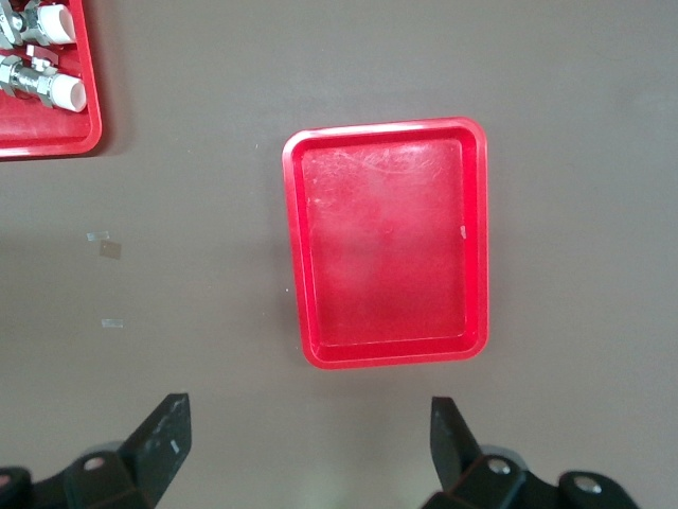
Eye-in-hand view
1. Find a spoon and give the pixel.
The camera can't see the spoon from here.
2. Give a pixel on the empty tray, and its distance along the optical axis in inches.
(393, 243), 22.8 inches
